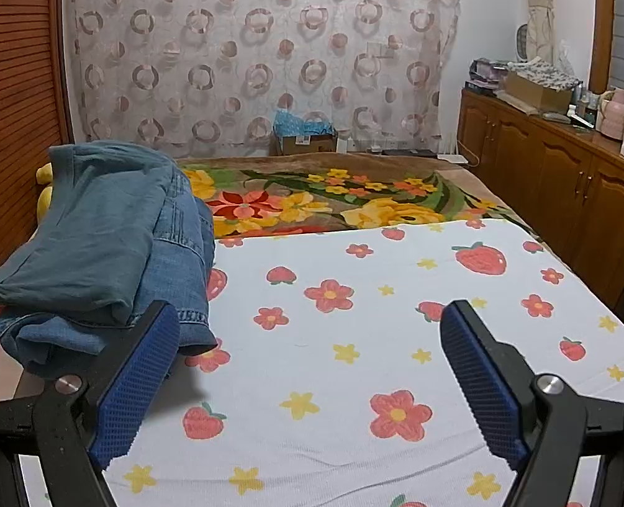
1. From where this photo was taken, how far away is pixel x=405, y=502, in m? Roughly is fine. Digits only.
0.23
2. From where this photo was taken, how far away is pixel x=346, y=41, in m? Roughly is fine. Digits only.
1.88
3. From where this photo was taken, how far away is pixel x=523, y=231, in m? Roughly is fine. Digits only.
0.55
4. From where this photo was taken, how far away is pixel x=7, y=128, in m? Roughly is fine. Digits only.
0.72
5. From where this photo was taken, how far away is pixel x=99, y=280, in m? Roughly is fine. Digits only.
0.24
